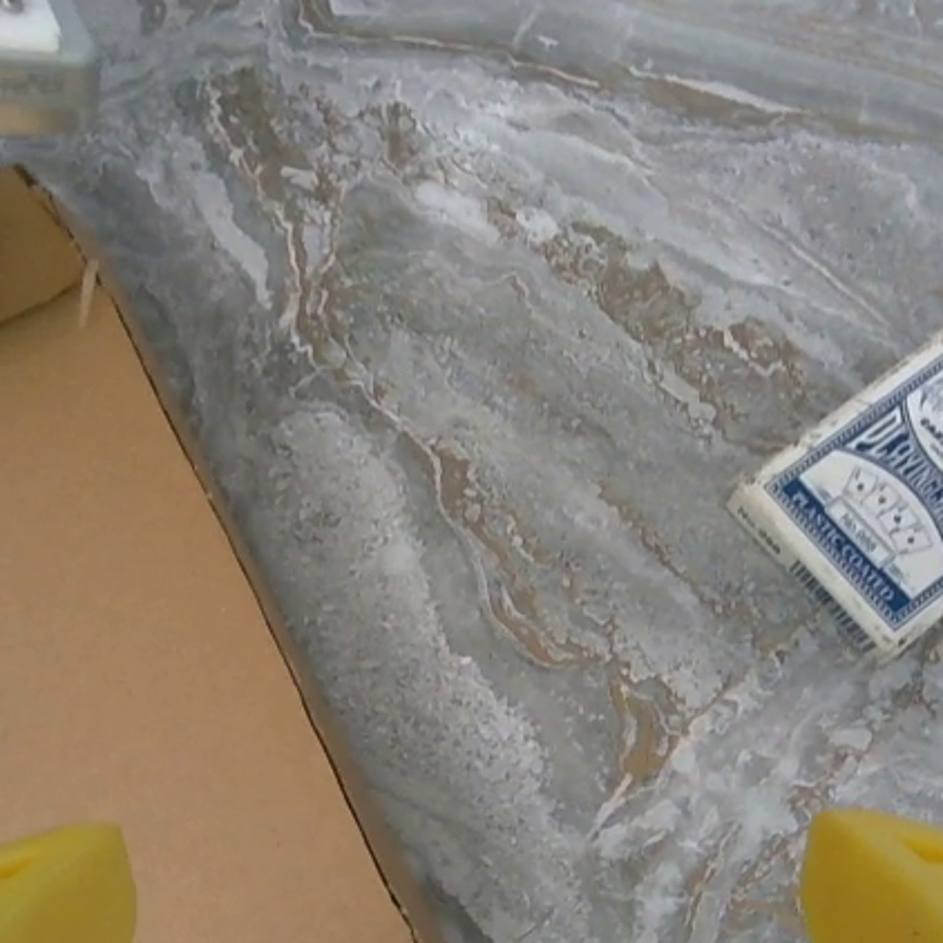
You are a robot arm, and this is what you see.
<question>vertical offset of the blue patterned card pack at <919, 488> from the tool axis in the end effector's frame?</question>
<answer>The up/down move of the end effector in its own frame that lines it up with the blue patterned card pack at <919, 488> is 27 mm down.</answer>
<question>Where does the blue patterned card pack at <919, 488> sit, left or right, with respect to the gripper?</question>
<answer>For the blue patterned card pack at <919, 488>, it's right.</answer>
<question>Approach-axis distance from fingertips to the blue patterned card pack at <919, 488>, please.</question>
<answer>Approx. 169 mm.</answer>
